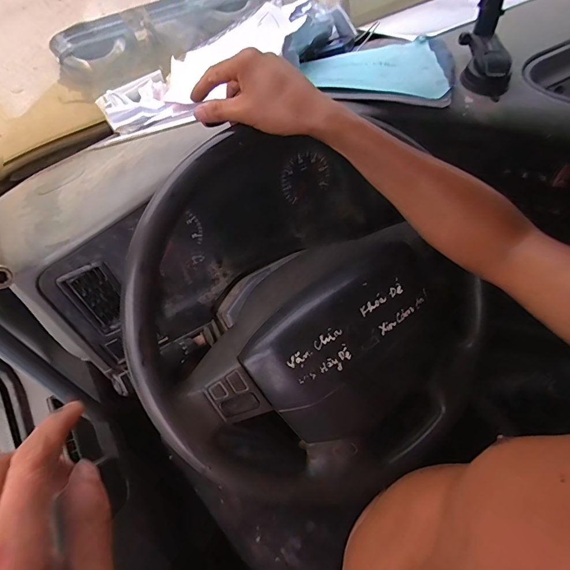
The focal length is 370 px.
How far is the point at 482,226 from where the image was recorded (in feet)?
1.222

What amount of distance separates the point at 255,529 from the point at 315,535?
0.086 m

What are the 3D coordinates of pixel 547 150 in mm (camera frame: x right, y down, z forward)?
(398, -203, 561)

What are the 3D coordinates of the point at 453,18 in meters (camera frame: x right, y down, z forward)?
(0.339, -0.535, 0.744)

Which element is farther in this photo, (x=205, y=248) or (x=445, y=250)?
(x=205, y=248)

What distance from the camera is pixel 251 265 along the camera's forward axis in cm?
61.0

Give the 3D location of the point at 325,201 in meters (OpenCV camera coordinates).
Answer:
(0.069, -0.142, 0.633)

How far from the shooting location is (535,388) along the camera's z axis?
0.641 metres

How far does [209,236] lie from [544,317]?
0.446m

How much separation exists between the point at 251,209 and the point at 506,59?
0.432 meters

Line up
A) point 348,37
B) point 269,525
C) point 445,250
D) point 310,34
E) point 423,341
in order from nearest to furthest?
point 445,250 < point 423,341 < point 269,525 < point 310,34 < point 348,37

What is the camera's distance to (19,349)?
0.404m

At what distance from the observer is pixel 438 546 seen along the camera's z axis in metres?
0.264

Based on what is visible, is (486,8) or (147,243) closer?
(147,243)

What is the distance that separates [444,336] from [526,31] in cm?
78.2

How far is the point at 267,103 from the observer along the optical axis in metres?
0.357

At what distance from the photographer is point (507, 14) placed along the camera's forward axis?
0.786 m

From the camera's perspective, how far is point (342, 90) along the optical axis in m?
0.504

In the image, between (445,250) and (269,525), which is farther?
(269,525)

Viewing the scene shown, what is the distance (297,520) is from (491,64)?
0.716 meters

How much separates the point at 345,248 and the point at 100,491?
14.21 inches

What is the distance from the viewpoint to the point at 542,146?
1.831 feet

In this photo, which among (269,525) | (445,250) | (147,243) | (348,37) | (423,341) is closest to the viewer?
(147,243)
